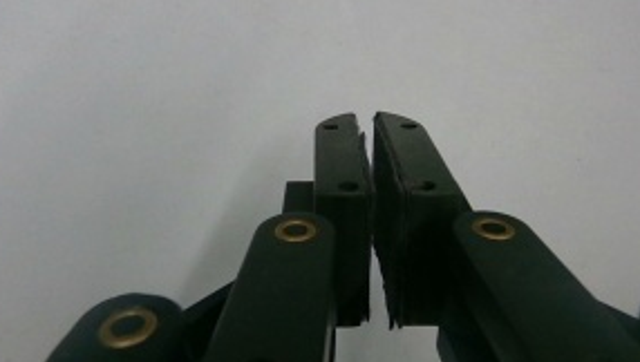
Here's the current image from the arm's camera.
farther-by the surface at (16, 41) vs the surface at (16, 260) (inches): 0.9
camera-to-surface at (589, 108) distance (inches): 6.3
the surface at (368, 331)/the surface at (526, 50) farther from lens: surface at (526, 50)
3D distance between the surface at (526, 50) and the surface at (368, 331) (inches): 4.5
